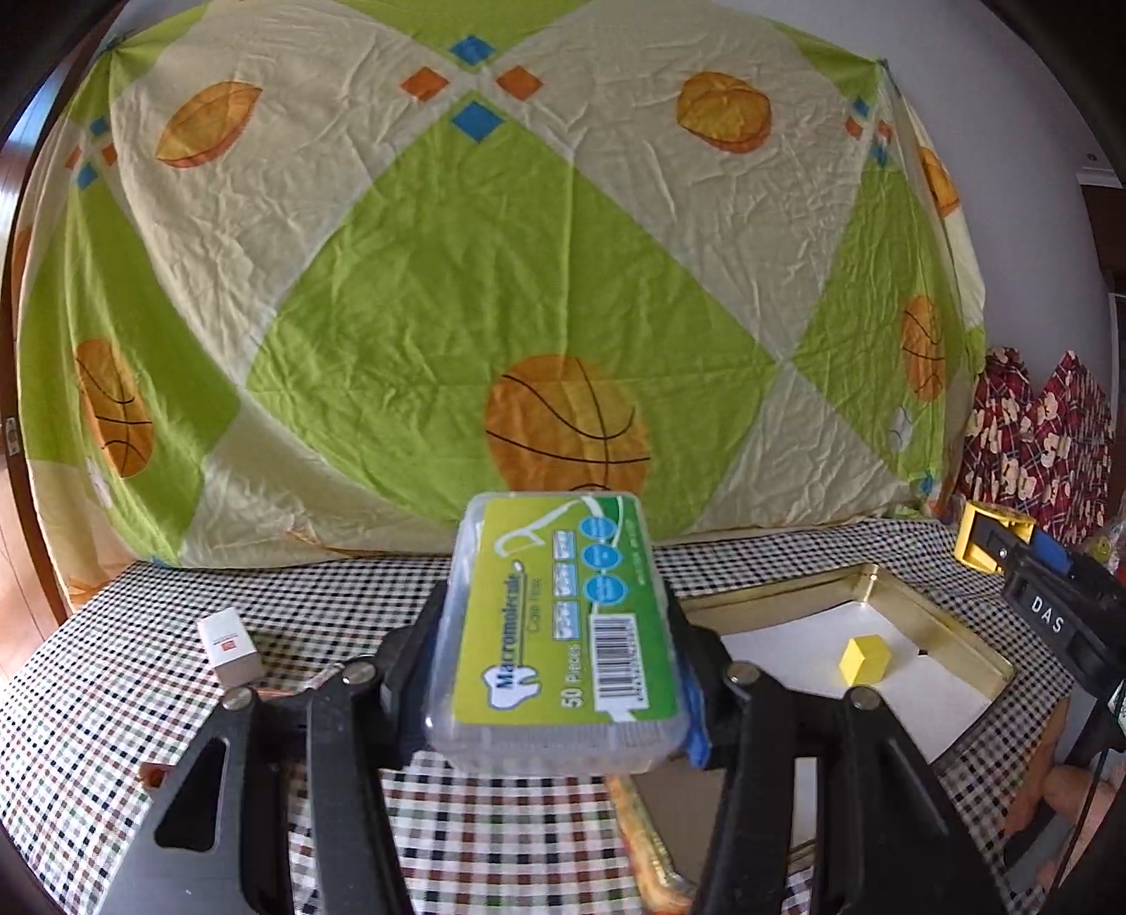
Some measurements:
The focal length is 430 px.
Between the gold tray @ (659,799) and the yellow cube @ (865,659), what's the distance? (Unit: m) roughly 0.17 m
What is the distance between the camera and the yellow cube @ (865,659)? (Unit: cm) About 22 cm.
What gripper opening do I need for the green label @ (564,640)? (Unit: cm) 4 cm wide.
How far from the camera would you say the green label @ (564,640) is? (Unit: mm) 84 mm.
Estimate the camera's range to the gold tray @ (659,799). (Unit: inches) Roughly 7 in.
